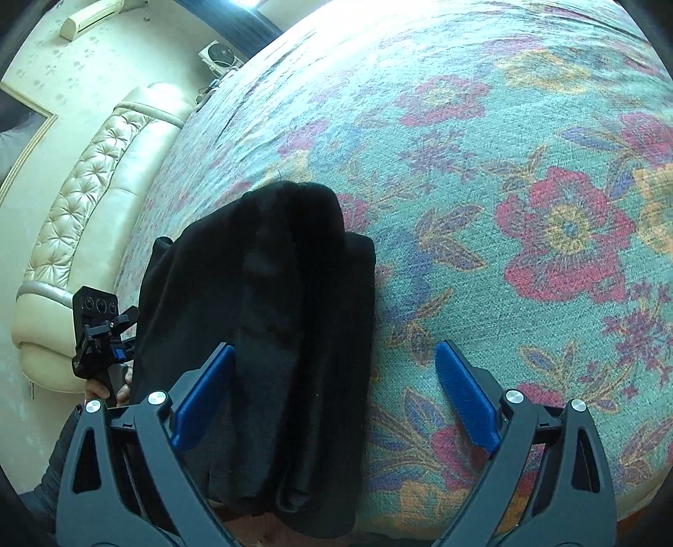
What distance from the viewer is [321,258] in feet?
0.39

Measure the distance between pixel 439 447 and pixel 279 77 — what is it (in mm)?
619

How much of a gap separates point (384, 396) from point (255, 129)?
1.315 feet

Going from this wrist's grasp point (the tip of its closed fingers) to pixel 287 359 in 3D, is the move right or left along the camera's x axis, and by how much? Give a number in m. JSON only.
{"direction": "left", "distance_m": 0.021}

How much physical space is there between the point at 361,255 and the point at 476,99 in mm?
148

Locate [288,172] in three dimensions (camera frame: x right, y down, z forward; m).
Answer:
(-0.045, -0.098, 0.231)

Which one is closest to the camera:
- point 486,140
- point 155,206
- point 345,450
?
point 345,450

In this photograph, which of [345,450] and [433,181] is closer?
[345,450]

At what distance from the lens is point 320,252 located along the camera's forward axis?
0.386ft

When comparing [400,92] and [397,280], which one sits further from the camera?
[400,92]

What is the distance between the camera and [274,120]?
0.32 meters

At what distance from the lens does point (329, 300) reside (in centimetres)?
11.5

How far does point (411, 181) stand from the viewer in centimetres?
14.6

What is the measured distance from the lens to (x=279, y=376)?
100mm

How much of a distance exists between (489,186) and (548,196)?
0.03 meters

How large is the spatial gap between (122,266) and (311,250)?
122.0 cm

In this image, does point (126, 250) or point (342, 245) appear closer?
point (342, 245)

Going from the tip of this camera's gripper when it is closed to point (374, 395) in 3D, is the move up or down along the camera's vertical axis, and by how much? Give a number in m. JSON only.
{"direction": "down", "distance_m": 0.023}

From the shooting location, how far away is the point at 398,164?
0.16 meters

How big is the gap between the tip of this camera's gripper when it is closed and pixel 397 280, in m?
0.05

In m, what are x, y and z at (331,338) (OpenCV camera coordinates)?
(-0.002, 0.027, 0.109)

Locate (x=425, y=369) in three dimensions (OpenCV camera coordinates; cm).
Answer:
(4.1, 4.3, 10.8)

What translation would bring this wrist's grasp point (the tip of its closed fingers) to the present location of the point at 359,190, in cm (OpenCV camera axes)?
(1.5, -9.4, 4.0)

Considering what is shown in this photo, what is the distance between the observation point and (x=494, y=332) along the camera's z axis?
0.10 metres

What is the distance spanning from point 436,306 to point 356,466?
3.33 inches

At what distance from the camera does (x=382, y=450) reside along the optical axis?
4.07 inches

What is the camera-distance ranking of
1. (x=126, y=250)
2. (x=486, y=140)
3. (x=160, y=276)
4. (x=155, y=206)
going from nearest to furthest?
(x=486, y=140), (x=160, y=276), (x=155, y=206), (x=126, y=250)
